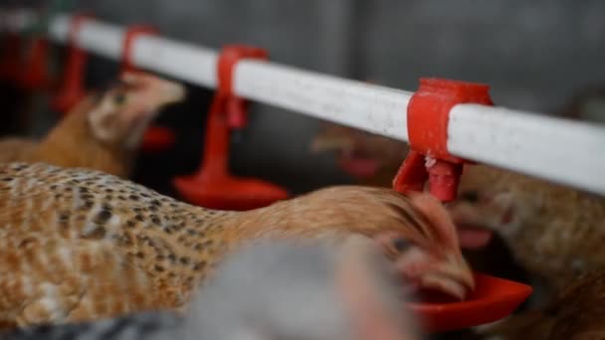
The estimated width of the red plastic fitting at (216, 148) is 0.062m.
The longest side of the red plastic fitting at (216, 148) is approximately 0.110m.
